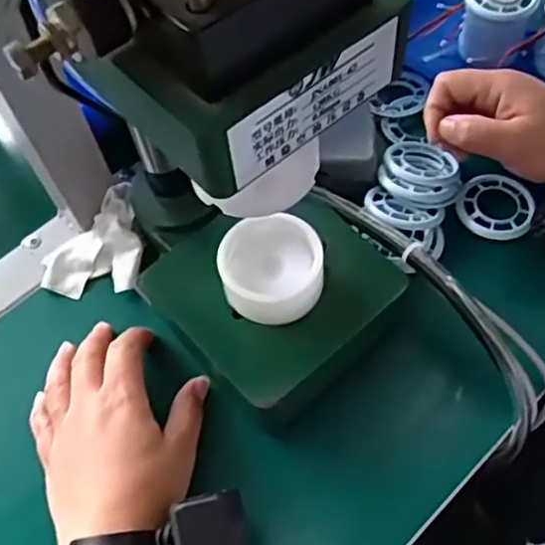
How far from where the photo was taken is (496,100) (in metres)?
0.424

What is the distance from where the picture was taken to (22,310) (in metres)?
0.463

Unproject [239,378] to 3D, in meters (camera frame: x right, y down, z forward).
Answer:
(-0.019, 0.061, 0.378)

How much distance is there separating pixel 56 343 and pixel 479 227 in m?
0.311

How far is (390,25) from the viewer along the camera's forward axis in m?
0.229

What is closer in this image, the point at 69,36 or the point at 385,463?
the point at 69,36

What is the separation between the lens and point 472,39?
1.750ft

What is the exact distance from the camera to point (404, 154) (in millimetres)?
498

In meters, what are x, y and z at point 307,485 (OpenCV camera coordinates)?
(0.024, 0.143, 0.434)

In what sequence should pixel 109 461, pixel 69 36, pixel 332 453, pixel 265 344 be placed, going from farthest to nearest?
pixel 332 453
pixel 265 344
pixel 109 461
pixel 69 36

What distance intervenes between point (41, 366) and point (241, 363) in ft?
0.516

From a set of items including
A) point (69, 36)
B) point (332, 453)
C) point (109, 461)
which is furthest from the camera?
point (332, 453)

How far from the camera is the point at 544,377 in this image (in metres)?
0.405

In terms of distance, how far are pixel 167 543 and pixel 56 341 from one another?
0.631 feet

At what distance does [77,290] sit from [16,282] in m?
0.051

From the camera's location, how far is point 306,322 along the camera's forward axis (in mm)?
391

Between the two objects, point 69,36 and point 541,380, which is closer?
point 69,36

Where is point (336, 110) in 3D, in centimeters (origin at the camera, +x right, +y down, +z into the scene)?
(2.4, -6.0, 24.2)

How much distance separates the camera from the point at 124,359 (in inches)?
15.21

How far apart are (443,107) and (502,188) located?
0.292 feet

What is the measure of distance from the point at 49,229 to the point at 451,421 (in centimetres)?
32.3

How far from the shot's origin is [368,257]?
0.416m

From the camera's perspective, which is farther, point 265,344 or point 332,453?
point 332,453
